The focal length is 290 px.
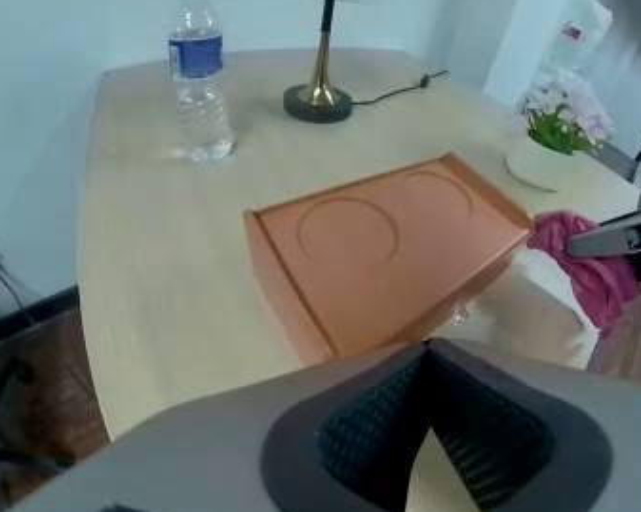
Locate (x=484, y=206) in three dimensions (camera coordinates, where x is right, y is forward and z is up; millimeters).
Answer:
(167, 260, 48)

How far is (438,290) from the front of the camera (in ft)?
0.670

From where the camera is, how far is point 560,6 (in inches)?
28.94

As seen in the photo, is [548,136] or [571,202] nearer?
[548,136]

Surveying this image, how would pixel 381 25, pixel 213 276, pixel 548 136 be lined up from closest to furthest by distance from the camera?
pixel 213 276
pixel 548 136
pixel 381 25

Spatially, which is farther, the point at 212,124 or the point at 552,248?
the point at 212,124

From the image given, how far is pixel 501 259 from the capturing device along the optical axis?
0.231m

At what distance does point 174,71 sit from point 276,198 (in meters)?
0.195

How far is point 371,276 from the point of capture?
0.211 m

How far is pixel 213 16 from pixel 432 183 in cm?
32.1

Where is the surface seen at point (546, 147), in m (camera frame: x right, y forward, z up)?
(0.373, 0.355, 0.177)

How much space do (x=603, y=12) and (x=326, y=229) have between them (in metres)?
1.998

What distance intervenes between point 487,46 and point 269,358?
4.396 feet

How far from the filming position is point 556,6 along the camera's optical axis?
72.7 centimetres

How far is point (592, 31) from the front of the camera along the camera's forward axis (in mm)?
776

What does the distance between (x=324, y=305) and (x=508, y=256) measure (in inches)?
7.35

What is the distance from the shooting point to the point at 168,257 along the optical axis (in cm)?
30.0

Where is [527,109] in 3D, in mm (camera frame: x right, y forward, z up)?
(329, 343, 238)

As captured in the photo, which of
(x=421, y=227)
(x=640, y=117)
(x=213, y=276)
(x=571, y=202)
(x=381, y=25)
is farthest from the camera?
(x=640, y=117)

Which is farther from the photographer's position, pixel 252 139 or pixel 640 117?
pixel 640 117

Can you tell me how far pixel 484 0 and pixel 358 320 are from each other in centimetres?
136.3

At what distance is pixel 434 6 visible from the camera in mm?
807

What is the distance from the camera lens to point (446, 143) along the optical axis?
1.563ft
